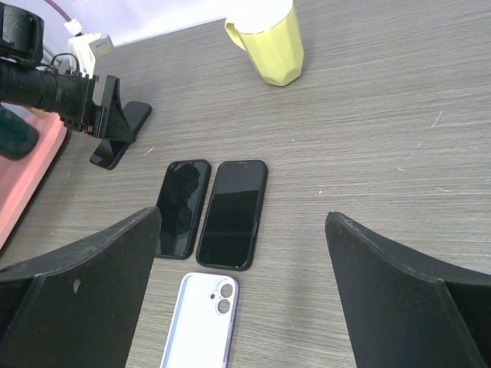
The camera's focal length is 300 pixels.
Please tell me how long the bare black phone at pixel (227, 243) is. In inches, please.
close to 5.9 in
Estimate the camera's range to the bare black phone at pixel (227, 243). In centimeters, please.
About 37.5 cm.
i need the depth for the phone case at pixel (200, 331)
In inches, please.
Approximately 13.6 in.
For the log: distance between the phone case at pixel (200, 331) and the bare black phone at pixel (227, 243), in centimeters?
~10.5 cm
